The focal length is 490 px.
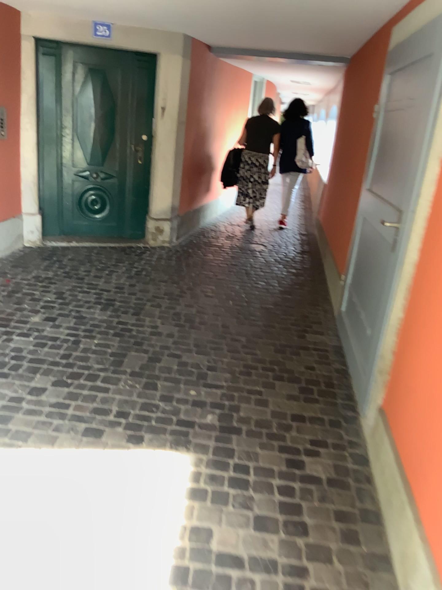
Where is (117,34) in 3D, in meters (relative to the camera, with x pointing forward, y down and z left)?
(4.63, -2.41, 0.98)

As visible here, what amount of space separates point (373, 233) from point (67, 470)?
2.13 metres

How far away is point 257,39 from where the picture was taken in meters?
4.50

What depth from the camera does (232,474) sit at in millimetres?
2096

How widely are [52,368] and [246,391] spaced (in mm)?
1101

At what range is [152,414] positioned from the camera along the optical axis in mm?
2441

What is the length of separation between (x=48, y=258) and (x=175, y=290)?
4.53ft

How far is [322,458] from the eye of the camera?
7.38 ft

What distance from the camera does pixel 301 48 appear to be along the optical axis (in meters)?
4.59

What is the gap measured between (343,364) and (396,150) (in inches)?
52.4

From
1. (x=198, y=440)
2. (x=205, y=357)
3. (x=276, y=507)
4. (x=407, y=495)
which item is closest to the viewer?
(x=407, y=495)

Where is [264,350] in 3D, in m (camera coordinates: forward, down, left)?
(3.24, 0.41, -0.30)

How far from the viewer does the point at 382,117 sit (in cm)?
317

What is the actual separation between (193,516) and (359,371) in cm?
133

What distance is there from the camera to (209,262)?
4.84 meters

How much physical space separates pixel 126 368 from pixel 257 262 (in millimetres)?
2407

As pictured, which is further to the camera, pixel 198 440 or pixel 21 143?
pixel 21 143

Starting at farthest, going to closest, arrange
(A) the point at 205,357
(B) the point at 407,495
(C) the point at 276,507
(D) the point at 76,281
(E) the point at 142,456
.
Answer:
(D) the point at 76,281 → (A) the point at 205,357 → (E) the point at 142,456 → (C) the point at 276,507 → (B) the point at 407,495

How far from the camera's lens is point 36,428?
224cm

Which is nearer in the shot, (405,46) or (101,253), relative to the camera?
(405,46)

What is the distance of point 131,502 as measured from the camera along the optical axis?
1891 millimetres

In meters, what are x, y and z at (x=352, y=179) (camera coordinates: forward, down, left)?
(4.75, -1.06, -1.29)

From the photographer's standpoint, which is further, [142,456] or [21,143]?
[21,143]
